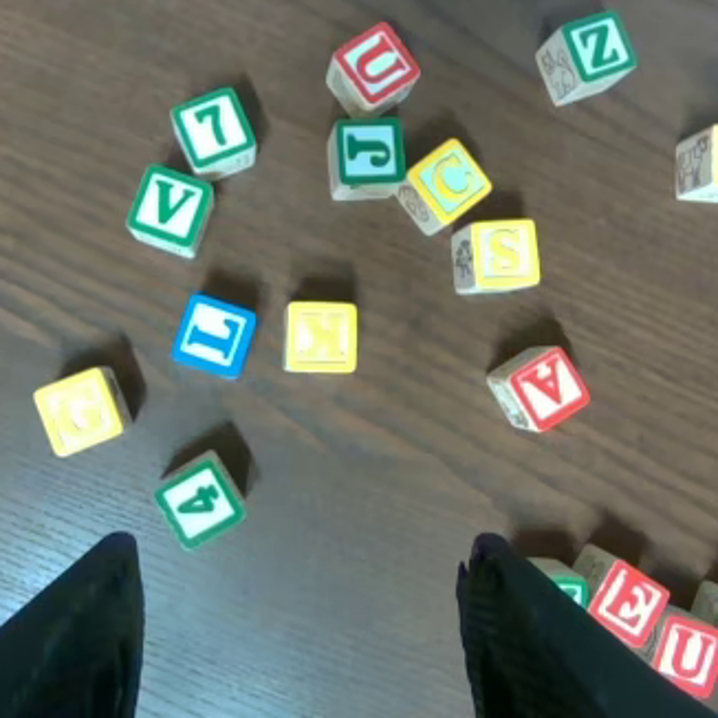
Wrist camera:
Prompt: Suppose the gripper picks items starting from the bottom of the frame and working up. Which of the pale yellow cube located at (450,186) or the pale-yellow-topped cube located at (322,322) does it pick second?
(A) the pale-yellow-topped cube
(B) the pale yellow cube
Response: B

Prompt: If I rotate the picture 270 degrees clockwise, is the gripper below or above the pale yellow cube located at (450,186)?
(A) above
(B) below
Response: B

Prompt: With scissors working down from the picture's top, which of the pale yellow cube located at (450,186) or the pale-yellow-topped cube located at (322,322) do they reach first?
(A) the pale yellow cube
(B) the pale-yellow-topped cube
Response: A

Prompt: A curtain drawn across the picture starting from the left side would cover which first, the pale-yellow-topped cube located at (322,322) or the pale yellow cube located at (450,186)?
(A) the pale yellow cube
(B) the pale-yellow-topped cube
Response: B

